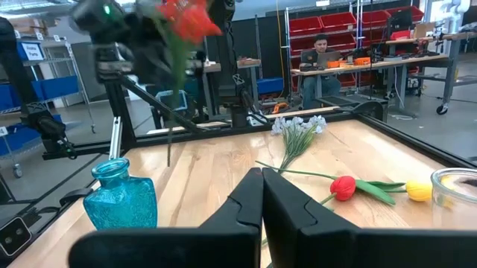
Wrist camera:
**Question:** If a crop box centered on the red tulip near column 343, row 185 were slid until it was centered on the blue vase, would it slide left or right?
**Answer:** left

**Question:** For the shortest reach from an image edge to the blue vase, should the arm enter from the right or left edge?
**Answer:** left

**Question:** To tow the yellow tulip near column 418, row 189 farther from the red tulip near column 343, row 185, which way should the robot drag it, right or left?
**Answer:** right

